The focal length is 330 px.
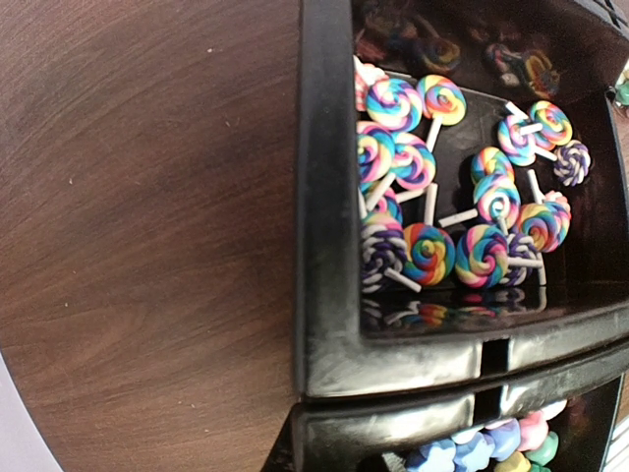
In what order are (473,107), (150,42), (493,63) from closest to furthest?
(493,63) < (473,107) < (150,42)

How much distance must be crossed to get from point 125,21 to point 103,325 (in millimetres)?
223

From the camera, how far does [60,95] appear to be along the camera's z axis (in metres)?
0.18

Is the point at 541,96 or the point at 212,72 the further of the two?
the point at 212,72

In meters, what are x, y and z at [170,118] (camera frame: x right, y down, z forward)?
(-0.095, -0.080, 0.182)

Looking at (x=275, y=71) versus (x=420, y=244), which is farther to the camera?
(x=275, y=71)

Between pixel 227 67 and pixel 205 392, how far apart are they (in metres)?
0.21

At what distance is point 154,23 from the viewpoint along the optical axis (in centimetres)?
17.9

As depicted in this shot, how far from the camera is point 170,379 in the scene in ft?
0.62

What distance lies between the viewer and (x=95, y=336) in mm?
186

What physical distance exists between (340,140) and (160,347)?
0.19 m

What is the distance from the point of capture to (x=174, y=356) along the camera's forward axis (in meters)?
0.19

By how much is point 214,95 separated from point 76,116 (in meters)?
0.11

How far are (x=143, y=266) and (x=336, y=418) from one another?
0.18m

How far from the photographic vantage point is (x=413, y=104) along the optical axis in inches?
4.98

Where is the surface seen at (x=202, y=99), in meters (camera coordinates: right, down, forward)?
(-0.074, -0.090, 0.182)

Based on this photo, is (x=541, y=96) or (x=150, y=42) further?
(x=150, y=42)

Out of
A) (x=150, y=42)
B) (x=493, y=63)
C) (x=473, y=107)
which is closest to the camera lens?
(x=493, y=63)

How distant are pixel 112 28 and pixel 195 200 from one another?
0.16m

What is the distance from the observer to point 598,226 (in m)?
0.13

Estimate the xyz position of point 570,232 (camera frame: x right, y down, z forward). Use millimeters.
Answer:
(134, -7, 144)

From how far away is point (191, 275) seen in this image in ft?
0.61

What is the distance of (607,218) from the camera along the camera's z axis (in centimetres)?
12.3
